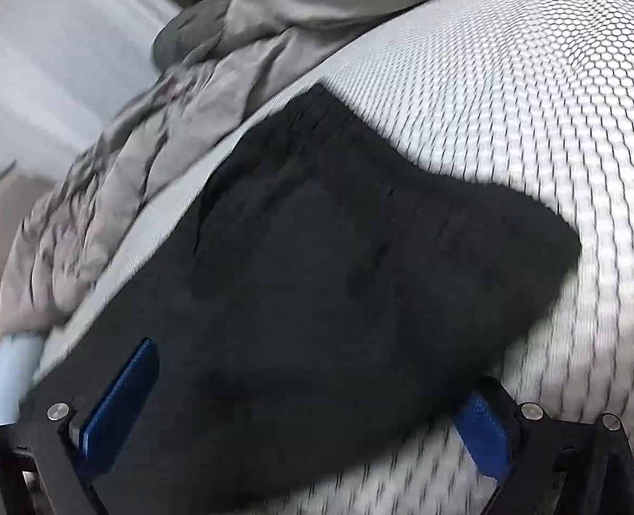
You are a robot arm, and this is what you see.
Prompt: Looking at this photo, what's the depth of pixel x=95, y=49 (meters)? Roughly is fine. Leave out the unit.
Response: 1.36

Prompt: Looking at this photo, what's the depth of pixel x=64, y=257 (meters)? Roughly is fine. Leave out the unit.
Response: 0.76

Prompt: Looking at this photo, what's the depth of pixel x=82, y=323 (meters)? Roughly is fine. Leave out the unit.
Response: 0.57

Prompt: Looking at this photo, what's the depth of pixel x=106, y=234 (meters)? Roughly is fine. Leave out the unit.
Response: 0.70

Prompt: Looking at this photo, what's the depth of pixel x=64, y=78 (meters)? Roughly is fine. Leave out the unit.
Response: 1.43

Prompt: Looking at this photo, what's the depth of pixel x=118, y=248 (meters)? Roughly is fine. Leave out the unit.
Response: 0.71

